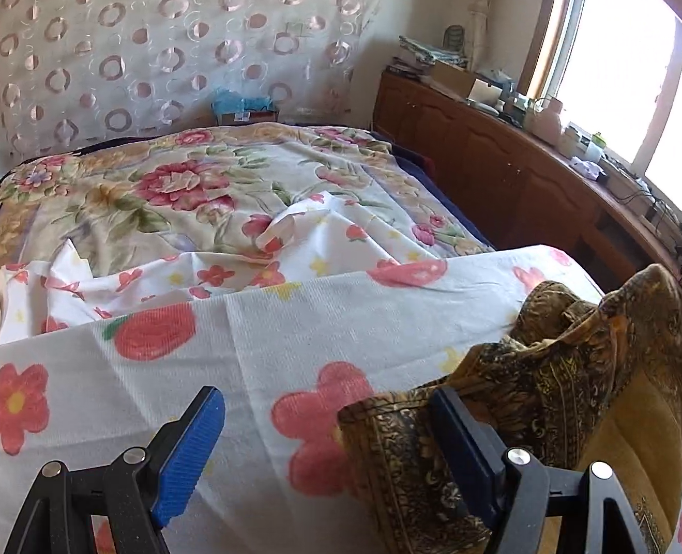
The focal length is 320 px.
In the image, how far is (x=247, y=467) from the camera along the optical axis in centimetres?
10.1

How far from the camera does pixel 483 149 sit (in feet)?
3.972

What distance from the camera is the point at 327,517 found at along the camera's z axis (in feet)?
0.303

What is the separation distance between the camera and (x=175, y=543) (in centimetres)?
7.1

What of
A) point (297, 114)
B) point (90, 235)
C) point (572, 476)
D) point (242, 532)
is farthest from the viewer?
point (297, 114)

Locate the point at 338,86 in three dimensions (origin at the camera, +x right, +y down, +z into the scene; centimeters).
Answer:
(0.0, -108.0, 157.6)

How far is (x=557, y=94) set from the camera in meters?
1.121

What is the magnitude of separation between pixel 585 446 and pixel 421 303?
4.82 inches

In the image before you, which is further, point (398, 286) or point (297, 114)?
point (297, 114)

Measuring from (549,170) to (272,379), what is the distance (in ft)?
4.063

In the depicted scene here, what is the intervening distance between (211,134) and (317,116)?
0.898 m

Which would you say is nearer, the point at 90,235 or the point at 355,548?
the point at 355,548

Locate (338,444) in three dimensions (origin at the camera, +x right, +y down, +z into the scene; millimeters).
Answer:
(-1, 66, 115)

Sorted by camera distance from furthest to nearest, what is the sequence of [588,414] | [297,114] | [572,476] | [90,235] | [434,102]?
[297,114] > [434,102] > [90,235] > [588,414] > [572,476]

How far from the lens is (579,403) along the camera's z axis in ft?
0.355

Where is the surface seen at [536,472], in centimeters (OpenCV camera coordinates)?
(5.2, 4.8, 6.0)

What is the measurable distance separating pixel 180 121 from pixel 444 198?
4.360 ft

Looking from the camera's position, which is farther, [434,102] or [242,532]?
[434,102]

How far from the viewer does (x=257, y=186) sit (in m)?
0.743

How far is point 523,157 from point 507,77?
0.631m

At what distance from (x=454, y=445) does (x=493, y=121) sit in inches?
55.39

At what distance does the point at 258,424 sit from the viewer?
0.115 m

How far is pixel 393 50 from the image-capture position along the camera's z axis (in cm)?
150.9
